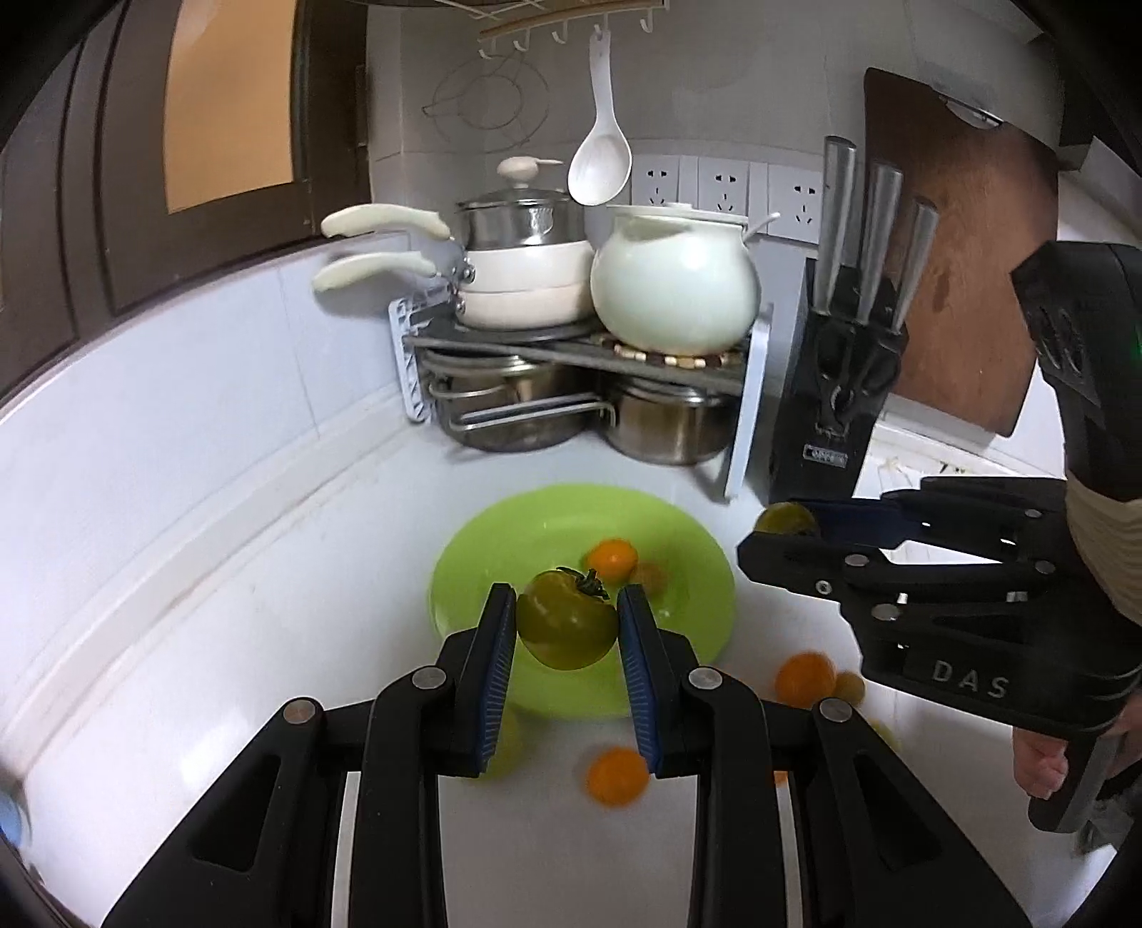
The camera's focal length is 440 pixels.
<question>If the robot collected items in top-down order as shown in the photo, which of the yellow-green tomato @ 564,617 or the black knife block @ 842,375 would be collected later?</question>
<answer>The yellow-green tomato</answer>
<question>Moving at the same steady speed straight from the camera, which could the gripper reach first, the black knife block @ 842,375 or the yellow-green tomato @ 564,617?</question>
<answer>The yellow-green tomato</answer>
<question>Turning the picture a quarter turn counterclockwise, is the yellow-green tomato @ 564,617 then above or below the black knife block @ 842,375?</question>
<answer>Below</answer>
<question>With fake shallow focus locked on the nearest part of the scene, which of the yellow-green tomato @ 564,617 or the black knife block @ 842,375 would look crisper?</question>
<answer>The yellow-green tomato</answer>
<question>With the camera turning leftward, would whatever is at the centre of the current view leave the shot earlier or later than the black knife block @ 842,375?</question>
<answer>Later</answer>
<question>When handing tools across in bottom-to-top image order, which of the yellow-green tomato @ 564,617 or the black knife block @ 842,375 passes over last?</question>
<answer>The black knife block</answer>
